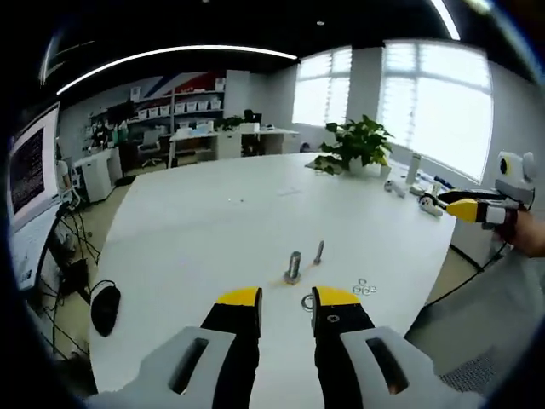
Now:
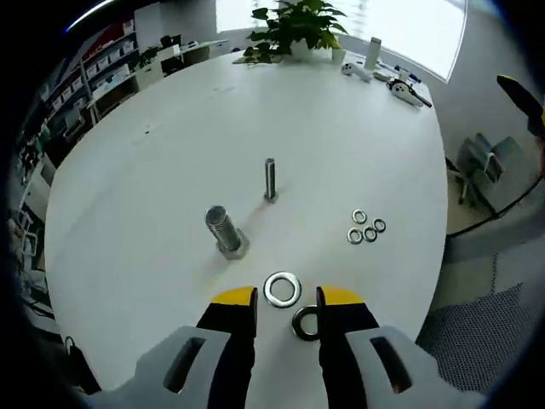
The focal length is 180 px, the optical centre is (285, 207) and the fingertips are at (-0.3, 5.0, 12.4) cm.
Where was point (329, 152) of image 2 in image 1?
[356, 246]
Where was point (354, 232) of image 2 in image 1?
[357, 288]
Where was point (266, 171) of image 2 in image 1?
[319, 247]
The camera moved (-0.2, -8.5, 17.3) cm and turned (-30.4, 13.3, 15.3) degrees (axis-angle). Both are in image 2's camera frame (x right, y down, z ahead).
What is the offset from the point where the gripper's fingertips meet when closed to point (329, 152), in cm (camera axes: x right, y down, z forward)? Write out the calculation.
Match in image 1: (356, 246)
Lens distortion: too large to triangulate
Estimated depth ≈ 26.3 cm
Right of the camera ≈ 6.7 cm
Down from the camera ≈ -8.5 cm
From the fingertips = (right, down, depth) - fingertips = (6.7, -8.5, 26.3) - (-0.3, 5.0, 12.4) = (7.0, -13.5, 13.9) cm
If I closed now, would that point be between the fingertips? no
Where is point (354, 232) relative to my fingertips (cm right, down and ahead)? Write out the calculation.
Match in image 1: (357, 288)
Lens distortion: too large to triangulate
Estimated depth ≈ 19.5 cm
Right of the camera ≈ 7.9 cm
Down from the camera ≈ 2.8 cm
From the fingertips = (right, down, depth) - fingertips = (7.9, 2.8, 19.5) - (-0.3, 5.0, 12.4) = (8.2, -2.2, 7.1) cm
If I closed now, would that point be between the fingertips? no
